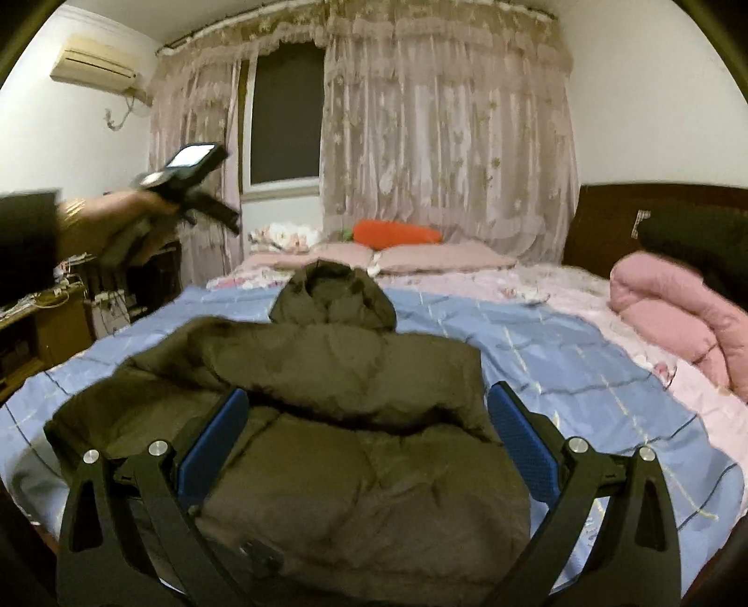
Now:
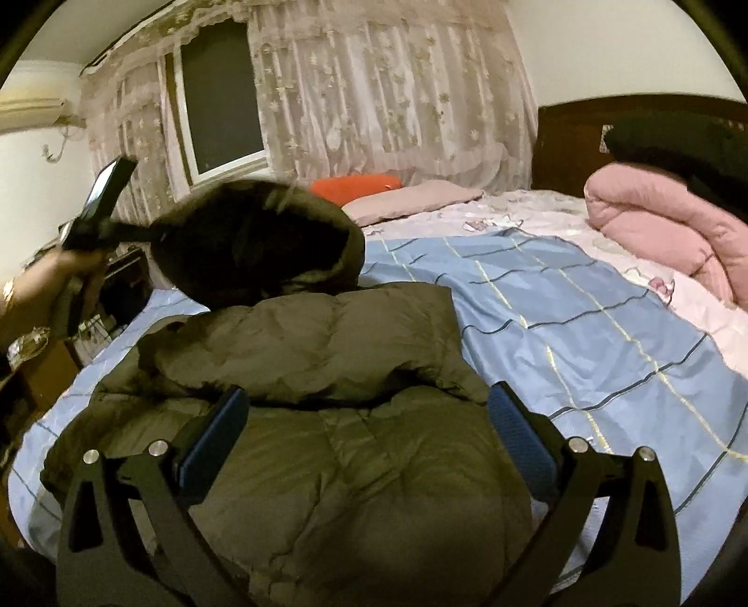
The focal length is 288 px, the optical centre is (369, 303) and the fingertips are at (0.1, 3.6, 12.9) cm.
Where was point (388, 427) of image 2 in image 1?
[420, 452]
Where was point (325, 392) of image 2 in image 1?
[372, 415]
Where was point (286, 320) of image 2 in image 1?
[338, 346]
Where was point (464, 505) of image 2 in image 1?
[480, 517]
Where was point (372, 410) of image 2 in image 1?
[405, 437]
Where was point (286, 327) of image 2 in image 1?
[338, 352]
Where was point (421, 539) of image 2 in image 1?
[442, 538]
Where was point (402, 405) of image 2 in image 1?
[433, 437]
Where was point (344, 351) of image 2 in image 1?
[390, 384]
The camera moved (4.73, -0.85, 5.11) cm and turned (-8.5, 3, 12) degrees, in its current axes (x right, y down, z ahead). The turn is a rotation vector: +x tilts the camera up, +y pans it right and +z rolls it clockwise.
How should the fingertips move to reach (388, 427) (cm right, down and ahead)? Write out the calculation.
Same point in image 1: (420, 452)
Lens distortion: too large to triangulate
Depth ≈ 23.1 cm
Right of the camera ≈ 1.6 cm
Down from the camera ≈ 10.7 cm
From the fingertips = (right, down, depth) - fingertips = (1.6, 10.7, 23.1) - (0.1, 3.6, 12.9) = (1.5, 7.1, 10.2) cm
Between the fingers? no
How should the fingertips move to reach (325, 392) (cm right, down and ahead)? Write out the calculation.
Same point in image 1: (372, 415)
Lens distortion: small
Corrected for the turn = (372, 415) rotated by (8.5, -3, -12) degrees = (375, 367)
Shift in x = 375 - 325 = 50 px
Pixels from centre = 375 - 369 = 6 px
Depth = (focal length · move right - pixels from centre · move ahead) / shift = (288 · 4.73 - 6 · 5.11) / 50 = (1362.24 - 30.66) / 50 = 1331.58 / 50 = 26.6 cm
Right of the camera ≈ -4.3 cm
Down from the camera ≈ 8.6 cm
From the fingertips = (right, down, depth) - fingertips = (-4.3, 8.6, 26.6) - (0.1, 3.6, 12.9) = (-4.4, 5.0, 13.7) cm
Between the fingers? no
